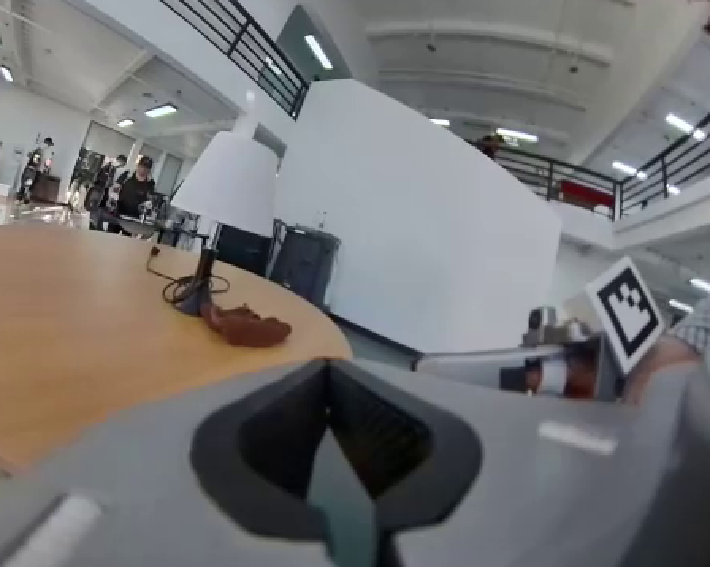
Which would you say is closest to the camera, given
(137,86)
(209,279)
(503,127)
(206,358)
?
(206,358)

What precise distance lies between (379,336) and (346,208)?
1558mm

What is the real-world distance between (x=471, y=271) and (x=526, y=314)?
746 millimetres

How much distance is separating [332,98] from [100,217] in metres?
3.411

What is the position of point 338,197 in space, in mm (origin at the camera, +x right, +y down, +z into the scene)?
(-190, -1072, 2834)

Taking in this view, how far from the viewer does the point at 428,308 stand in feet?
8.459

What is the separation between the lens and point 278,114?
282.1cm

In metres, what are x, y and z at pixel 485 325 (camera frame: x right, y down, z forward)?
(1.361, 0.461, 2.425)

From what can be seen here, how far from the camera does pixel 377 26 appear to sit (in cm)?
335.9

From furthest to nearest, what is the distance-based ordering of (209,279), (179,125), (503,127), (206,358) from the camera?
(503,127) > (179,125) > (209,279) > (206,358)

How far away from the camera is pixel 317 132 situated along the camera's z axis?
9.598 ft

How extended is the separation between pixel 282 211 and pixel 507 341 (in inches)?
123.05

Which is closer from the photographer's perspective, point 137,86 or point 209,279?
point 209,279

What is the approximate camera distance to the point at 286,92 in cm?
298.0

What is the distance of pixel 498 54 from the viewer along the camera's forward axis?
3.119 metres

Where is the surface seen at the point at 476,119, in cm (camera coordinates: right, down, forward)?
(315.6, -388.3, 485.4)

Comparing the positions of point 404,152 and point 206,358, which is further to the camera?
point 404,152

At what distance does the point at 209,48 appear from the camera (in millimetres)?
1537

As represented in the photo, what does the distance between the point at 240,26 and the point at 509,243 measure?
4.151 m

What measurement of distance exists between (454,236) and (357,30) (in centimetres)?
489.7

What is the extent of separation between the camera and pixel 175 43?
121.2 centimetres

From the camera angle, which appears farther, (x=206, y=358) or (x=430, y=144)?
(x=430, y=144)

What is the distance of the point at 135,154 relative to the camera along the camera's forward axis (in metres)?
3.694
